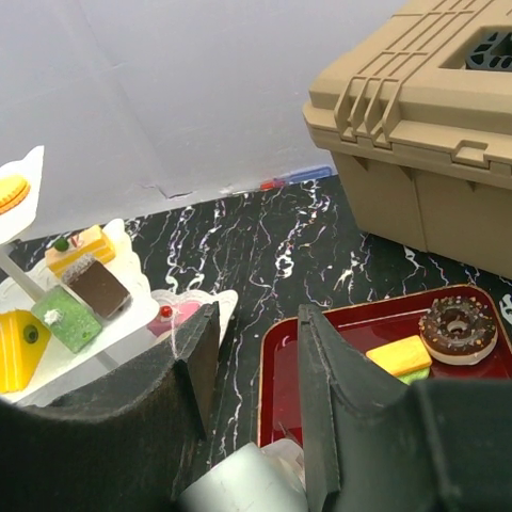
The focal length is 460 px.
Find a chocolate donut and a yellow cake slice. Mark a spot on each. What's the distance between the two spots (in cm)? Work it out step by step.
Chocolate donut: pixel (460, 336), depth ≈ 42.2 cm
Yellow cake slice: pixel (20, 335), depth ≈ 41.7 cm
Difference in the image plane ≈ 40.0 cm
Depth difference = 42.2 − 41.7 = 0.5 cm
Distance = √(difference in the image plane² + depth difference²) = √(40.0² + 0.5²) = 40.0 cm
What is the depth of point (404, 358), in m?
0.435
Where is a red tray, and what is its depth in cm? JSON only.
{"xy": [371, 324], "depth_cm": 49.6}
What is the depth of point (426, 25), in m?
0.465
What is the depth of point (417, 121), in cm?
39.8
